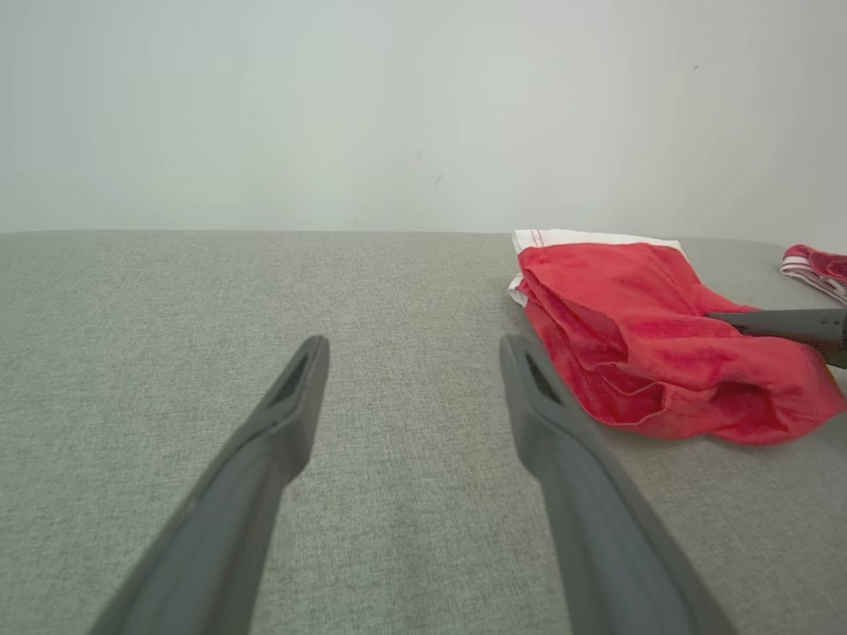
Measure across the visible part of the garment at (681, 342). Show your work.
Actual size ≈ 14.6 cm
Edges: (536, 331), (816, 353)
Apparent size = √((816 − 536)² + (353 − 331)²) = 281 px
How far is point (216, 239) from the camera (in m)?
0.36
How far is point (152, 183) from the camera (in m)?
0.53
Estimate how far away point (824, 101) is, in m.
0.65
